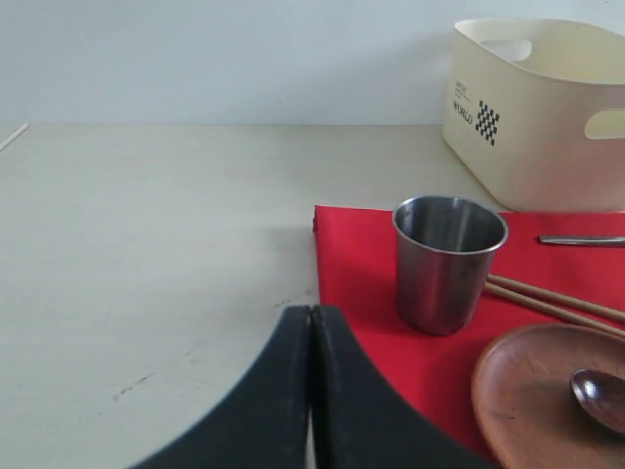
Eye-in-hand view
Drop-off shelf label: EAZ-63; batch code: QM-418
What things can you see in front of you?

I can see a metal cup, a cream bin, a brown plate, a spoon, a pair of thin wooden sticks, a metal utensil handle and a red mat on a pale table.

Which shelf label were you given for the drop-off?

EAZ-63

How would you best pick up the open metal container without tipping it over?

Grip its sides gently, keeping it upright

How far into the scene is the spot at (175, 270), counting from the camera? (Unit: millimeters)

408

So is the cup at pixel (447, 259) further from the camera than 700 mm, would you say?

Nope.

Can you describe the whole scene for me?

A pale tabletop is mostly bare on the left, while a red mat on the right holds tableware, including a metal cup and a brown plate with a spoon on it. A cream bin stands at the back right against a plain light wall. A dark, pointed shape reaches into the view from the bottom edge.

